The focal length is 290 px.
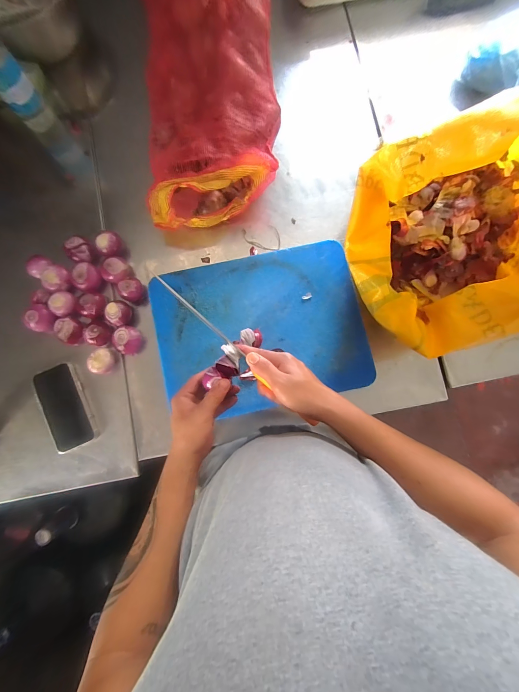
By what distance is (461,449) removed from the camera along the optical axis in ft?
4.215

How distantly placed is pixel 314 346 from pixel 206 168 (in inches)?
14.73

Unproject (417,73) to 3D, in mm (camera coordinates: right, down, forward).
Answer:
(340, -590, 647)

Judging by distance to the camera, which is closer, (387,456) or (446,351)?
(387,456)

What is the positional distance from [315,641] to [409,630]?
2.03 inches

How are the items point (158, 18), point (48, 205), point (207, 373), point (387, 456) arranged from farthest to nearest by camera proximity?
point (48, 205)
point (158, 18)
point (207, 373)
point (387, 456)

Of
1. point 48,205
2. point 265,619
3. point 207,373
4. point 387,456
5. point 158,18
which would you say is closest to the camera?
point 265,619

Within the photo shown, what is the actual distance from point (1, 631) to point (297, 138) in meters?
1.486

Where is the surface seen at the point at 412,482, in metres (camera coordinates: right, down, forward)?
(0.182, 0.164, 0.351)

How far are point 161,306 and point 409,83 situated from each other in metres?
0.721

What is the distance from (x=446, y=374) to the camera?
0.587 meters

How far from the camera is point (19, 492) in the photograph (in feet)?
1.717

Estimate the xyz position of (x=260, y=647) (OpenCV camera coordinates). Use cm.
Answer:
(0.0, 16.7, 15.9)

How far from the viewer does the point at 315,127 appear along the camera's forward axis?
2.125ft

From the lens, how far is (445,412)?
4.298 ft

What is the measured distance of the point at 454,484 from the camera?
0.332 metres

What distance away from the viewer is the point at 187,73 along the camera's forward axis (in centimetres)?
53.1

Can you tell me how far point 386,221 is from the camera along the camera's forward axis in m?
0.452

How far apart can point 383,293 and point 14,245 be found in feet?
2.547

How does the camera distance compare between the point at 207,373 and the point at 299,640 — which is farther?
the point at 207,373

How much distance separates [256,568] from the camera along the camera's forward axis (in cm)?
20.6

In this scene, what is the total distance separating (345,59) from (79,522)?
1447 mm
